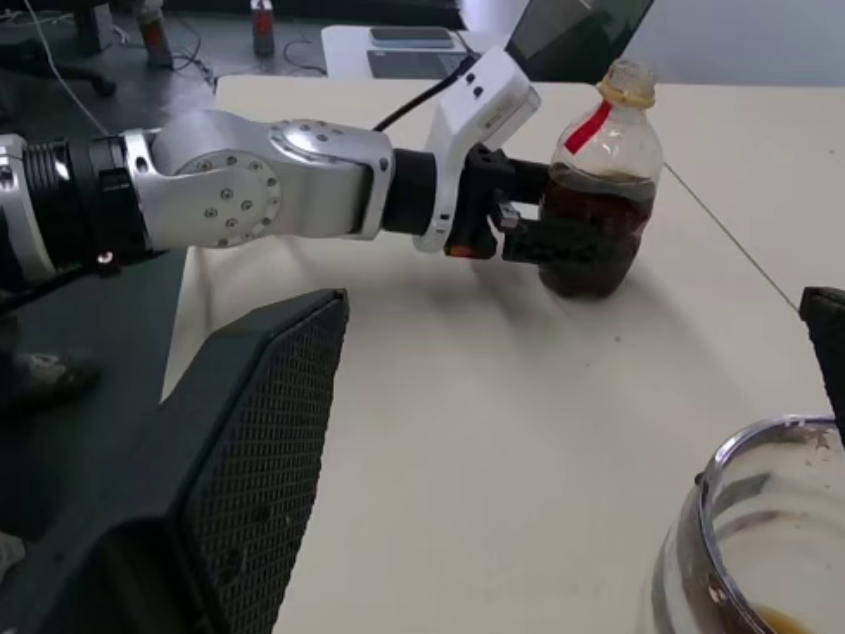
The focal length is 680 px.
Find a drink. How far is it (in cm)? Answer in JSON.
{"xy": [612, 202], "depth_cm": 38.5}
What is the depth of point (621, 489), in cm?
32.0
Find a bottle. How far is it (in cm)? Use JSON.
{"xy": [605, 168], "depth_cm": 37.2}
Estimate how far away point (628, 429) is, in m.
0.35
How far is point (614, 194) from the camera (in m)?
0.38
